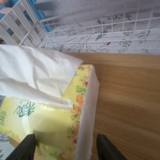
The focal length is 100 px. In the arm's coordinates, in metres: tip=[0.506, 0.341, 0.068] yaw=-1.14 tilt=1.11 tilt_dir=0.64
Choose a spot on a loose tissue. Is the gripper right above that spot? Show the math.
Loose tissue: at (20, 70)
Where the gripper would land: (66, 140)
Offset right in the image ≈ -0.037 m
Offset up in the image ≈ 0.061 m
Image right, in the arm's axes = (cos(yaw), sin(yaw)) = (cos(-1.14), sin(-1.14)) = (0.418, -0.909)
Image up, in the arm's axes = (-sin(yaw), cos(yaw)) = (0.909, 0.418)
Move = offset right · image right + offset up · image up = -0.037 · (0.418, -0.909) + 0.061 · (0.909, 0.418) = (0.040, 0.059) m
Goal = tip + move = (0.506, 0.341) + (0.040, 0.059) = (0.546, 0.400) m
Distance to move = √(0.040² + 0.059²) = 0.071 m
Lined up (within 0.02 m)? 0.071 ≥ 0.02, so no
